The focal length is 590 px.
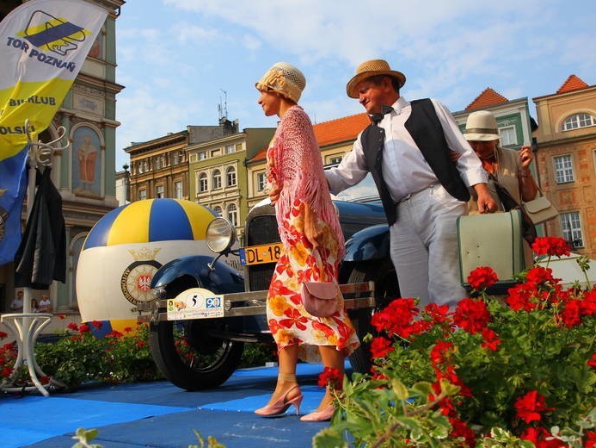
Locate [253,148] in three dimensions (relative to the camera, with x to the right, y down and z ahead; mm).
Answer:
(-3604, -6064, 47331)

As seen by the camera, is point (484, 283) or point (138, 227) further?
point (138, 227)

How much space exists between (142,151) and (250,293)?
52.9 meters

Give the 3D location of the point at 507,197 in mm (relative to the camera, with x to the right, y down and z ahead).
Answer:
(1427, -179, 4003)

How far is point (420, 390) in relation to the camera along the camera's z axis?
130 centimetres

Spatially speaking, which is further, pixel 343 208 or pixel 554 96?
pixel 554 96

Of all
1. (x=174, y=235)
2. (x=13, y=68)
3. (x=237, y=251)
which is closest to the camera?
(x=237, y=251)

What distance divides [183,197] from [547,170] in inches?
1166

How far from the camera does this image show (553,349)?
2.01m

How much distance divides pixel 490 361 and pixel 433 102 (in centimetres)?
197

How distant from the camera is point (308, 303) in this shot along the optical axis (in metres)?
2.93

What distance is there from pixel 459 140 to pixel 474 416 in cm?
179

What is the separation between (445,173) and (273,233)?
174 cm

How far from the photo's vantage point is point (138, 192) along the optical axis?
5513 centimetres

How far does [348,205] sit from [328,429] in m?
4.22

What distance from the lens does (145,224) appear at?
352 inches

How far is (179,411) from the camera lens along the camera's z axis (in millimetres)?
3765

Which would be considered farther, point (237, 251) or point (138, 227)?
point (138, 227)

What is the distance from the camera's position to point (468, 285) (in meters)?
3.15

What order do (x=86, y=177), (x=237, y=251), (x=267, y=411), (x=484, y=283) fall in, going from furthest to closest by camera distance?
1. (x=86, y=177)
2. (x=237, y=251)
3. (x=267, y=411)
4. (x=484, y=283)

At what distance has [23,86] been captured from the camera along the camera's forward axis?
634 cm

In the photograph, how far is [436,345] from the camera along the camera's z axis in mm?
1857

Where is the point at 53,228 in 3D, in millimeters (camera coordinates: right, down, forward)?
(-2448, 47, 5882)
